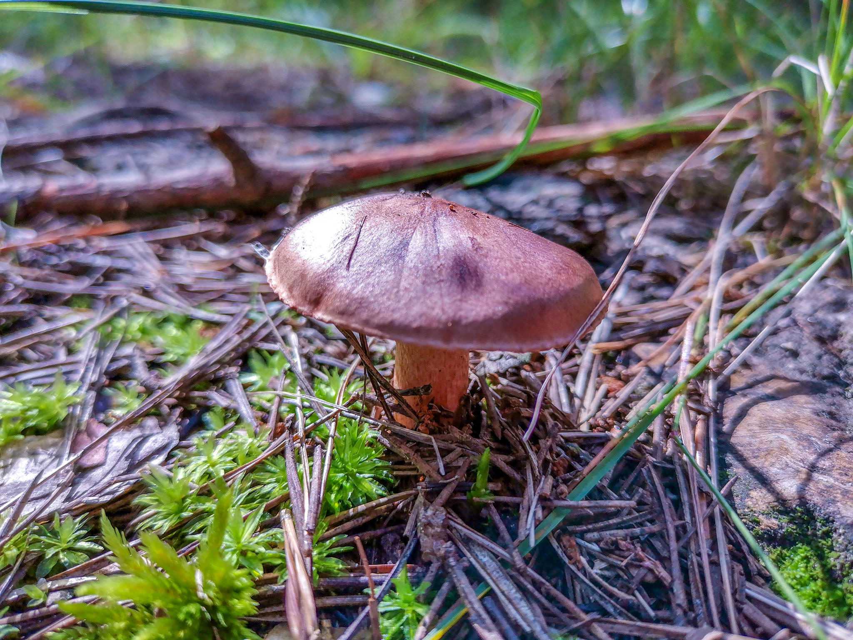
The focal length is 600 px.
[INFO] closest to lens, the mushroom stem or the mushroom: The mushroom.
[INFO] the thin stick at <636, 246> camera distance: 13 cm.
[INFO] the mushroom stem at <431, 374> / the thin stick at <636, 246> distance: 5 cm.
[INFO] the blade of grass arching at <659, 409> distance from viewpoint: 12 cm.
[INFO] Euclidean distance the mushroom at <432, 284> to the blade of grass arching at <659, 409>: 5 cm.
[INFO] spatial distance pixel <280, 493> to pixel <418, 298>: 5 cm.
